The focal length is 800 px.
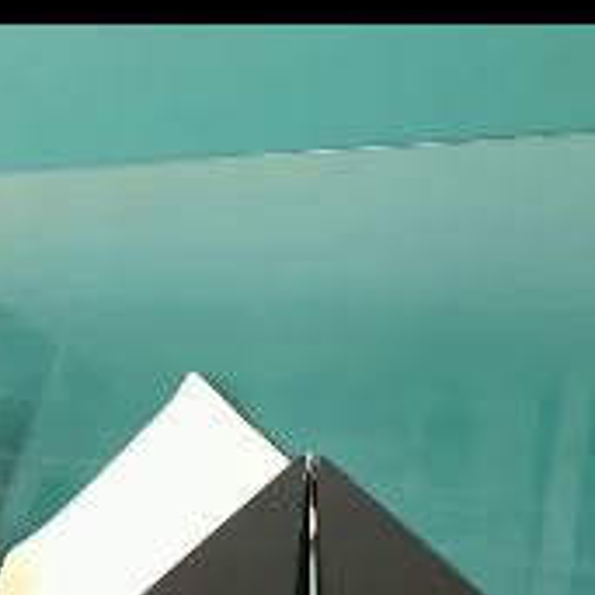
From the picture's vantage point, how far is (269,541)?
4.77 inches

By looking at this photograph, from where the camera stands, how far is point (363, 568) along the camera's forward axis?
11.6 cm

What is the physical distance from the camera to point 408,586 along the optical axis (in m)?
0.11

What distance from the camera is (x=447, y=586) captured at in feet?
0.36

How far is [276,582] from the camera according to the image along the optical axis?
0.353ft

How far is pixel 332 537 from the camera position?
133 mm
